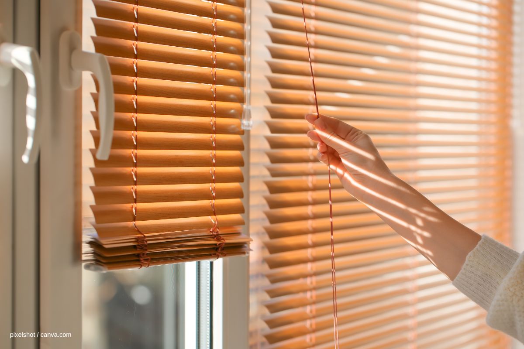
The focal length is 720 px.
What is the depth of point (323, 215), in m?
1.174
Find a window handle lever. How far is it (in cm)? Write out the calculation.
Pixel: (75, 80)
Edge pixels: (68, 30), (108, 157)
Size in pixels = √((108 − 68)² + (157 − 30)²) = 133 px
Actual size ≈ 15.7 cm
Depth = focal length × actual size ÷ size in pixels = 720 × 15.7 ÷ 133 = 85.0 cm
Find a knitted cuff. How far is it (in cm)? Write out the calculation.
Pixel: (484, 270)
Edge pixels: (469, 298), (501, 243)
Size in pixels = √((501 − 469)² + (298 − 243)²) = 64 px
Actual size ≈ 8.3 cm
Depth = focal length × actual size ÷ size in pixels = 720 × 8.3 ÷ 64 = 93.4 cm
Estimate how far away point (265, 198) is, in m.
1.104
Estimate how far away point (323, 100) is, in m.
1.177
